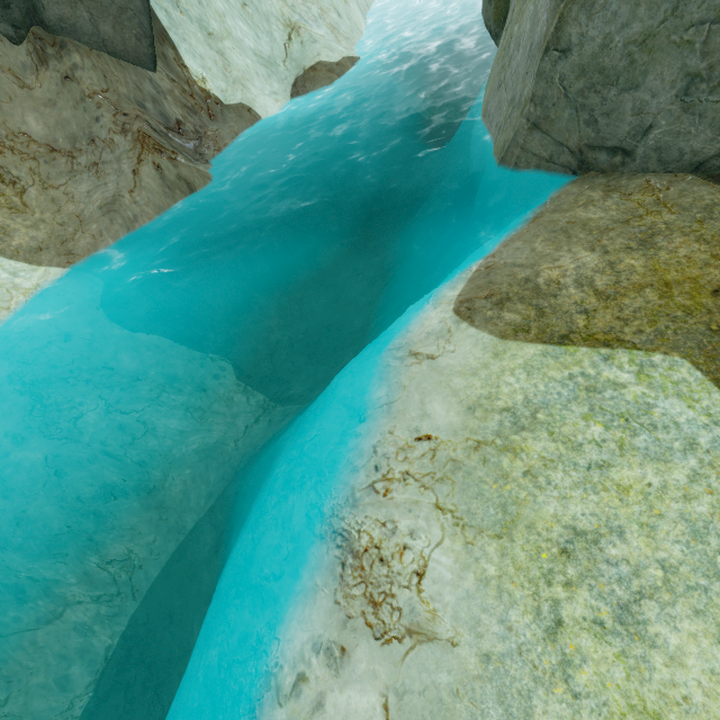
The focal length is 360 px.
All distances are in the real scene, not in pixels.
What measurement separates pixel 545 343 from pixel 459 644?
4222 millimetres

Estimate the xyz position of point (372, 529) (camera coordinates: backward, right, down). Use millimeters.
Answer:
(-4887, 176, 2298)

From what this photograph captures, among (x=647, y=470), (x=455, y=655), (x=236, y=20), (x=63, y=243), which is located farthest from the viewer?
(x=236, y=20)

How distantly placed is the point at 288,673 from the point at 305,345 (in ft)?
38.2

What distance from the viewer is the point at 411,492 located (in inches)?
196

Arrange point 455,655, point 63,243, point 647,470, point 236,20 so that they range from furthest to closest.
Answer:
point 236,20 > point 63,243 > point 647,470 > point 455,655

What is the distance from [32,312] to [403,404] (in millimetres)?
12692

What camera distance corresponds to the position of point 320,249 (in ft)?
52.7

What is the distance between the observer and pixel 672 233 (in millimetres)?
6402

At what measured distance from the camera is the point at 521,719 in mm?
3381

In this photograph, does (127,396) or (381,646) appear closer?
(381,646)

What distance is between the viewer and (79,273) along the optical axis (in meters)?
12.3

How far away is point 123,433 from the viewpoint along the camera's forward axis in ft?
36.1

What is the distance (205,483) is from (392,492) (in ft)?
27.6

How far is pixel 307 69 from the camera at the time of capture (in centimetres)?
1736

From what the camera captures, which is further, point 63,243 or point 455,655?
point 63,243

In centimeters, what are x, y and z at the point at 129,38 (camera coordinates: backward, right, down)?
(-1317, -842, -1175)

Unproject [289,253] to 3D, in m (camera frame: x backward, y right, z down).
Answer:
(-15.57, -3.04, -4.60)

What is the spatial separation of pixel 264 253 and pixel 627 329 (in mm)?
13266

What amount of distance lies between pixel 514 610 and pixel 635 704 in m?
1.12

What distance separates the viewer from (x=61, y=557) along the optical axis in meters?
10.0

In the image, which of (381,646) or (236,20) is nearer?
(381,646)

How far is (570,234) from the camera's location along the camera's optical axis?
7016 mm
